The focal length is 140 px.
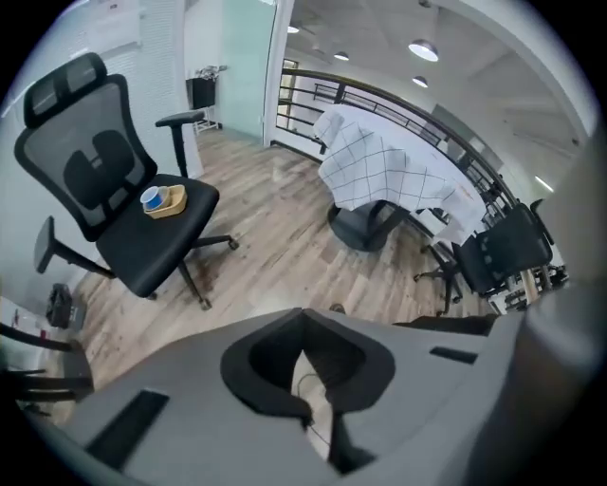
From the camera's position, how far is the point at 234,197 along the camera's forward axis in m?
1.090

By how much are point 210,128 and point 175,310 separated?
2.904 metres

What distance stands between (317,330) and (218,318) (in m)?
0.790

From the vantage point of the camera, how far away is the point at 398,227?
126.4cm

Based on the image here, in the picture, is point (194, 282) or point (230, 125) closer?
point (194, 282)

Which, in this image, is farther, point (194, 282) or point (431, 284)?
point (431, 284)

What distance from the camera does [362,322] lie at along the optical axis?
0.256 ft

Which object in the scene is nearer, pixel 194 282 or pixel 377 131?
pixel 377 131

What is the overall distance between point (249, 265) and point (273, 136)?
5.803ft

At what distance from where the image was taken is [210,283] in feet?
2.359

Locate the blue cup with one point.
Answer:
(150,199)

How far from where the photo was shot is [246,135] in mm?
1695

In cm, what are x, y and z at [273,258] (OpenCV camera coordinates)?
(-17.6, 11.6, 87.4)

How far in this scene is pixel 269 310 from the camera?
70.7 cm

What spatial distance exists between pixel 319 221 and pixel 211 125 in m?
2.659

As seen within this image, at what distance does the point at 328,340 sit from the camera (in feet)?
0.246

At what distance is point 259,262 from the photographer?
0.844m

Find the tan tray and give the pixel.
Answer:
(173,203)

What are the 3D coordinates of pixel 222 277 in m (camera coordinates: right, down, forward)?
(-0.461, 0.219, 0.752)
